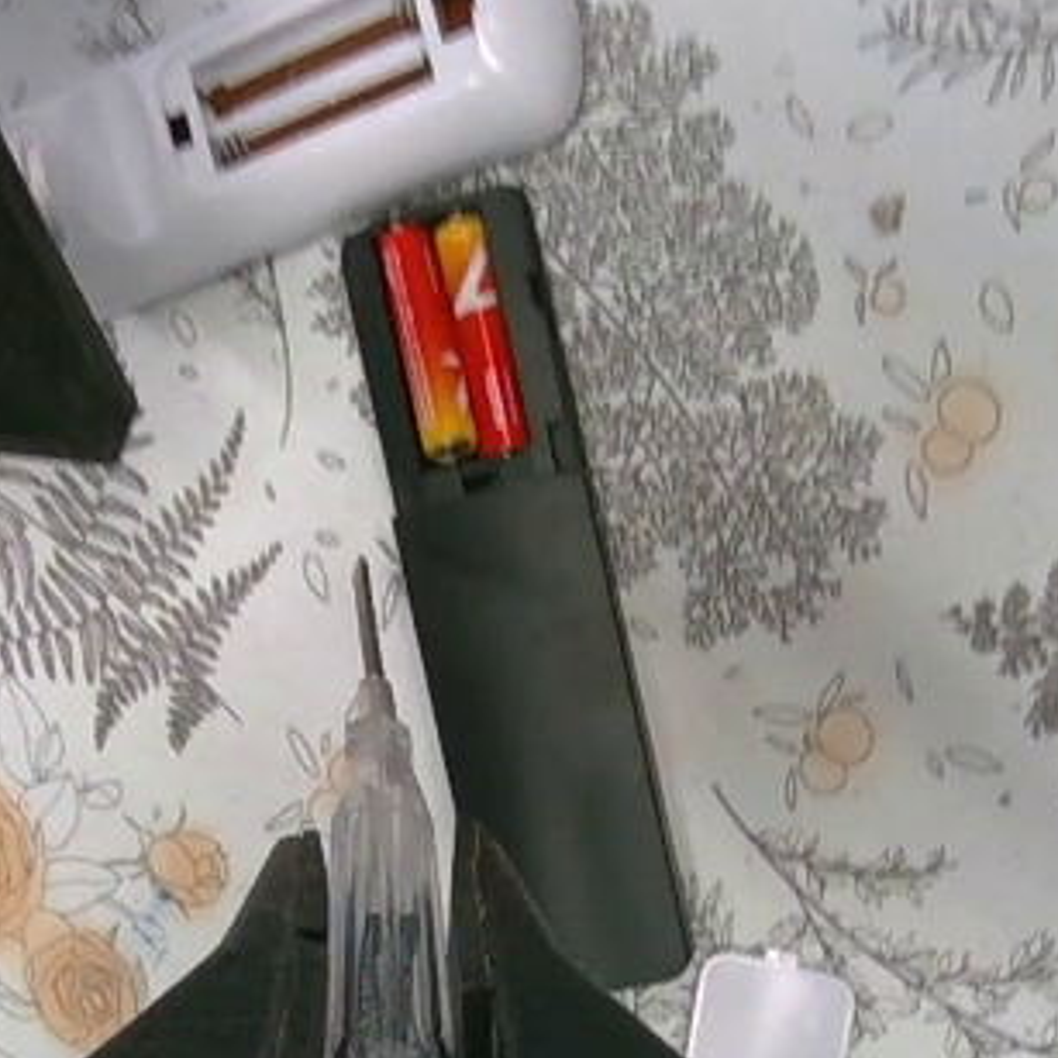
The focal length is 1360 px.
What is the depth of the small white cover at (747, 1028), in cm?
23.9
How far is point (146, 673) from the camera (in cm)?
28.8
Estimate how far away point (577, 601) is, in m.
0.24
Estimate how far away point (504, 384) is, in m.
0.24
